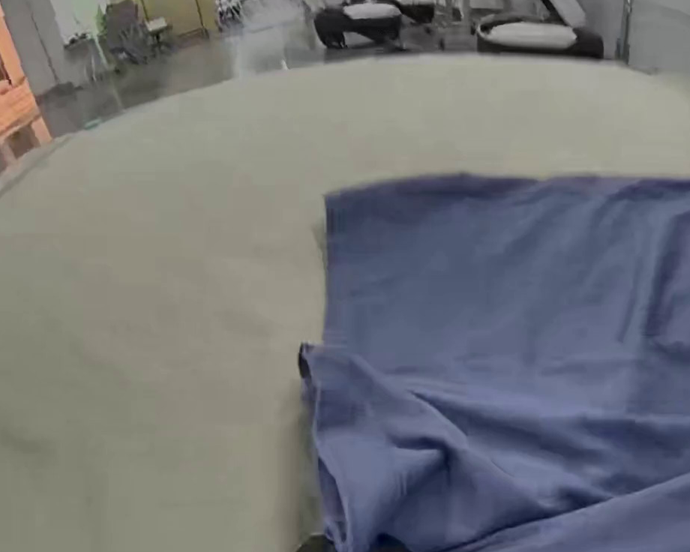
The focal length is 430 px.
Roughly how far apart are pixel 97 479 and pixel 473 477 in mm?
192

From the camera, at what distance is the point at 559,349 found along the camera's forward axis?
192mm

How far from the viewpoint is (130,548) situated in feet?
0.509

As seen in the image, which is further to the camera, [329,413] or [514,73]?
[514,73]

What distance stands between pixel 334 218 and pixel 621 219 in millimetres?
212

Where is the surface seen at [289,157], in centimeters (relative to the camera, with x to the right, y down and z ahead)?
(-6.1, -13.3, 46.3)

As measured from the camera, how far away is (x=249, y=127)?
0.572 m

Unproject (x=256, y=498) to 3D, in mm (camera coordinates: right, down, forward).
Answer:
(-41, 100, 172)

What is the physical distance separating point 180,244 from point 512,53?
7.763ft

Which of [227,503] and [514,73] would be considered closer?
[227,503]

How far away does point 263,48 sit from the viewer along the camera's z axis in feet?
14.016

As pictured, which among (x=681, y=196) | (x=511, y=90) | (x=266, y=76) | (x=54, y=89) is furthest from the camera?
(x=54, y=89)

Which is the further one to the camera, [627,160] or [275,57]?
[275,57]

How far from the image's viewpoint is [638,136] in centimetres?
46.0

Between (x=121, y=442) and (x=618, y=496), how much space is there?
247mm

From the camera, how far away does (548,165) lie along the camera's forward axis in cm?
39.2

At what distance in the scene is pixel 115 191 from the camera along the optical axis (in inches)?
19.19

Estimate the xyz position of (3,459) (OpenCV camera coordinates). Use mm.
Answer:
(-225, 107, 200)

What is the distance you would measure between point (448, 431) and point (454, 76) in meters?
0.691

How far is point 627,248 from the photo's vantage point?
24.3 centimetres

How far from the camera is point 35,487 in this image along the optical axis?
18.3cm

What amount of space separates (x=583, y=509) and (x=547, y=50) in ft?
8.221

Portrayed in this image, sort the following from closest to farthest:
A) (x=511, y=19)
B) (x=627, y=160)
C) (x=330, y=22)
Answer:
(x=627, y=160)
(x=511, y=19)
(x=330, y=22)
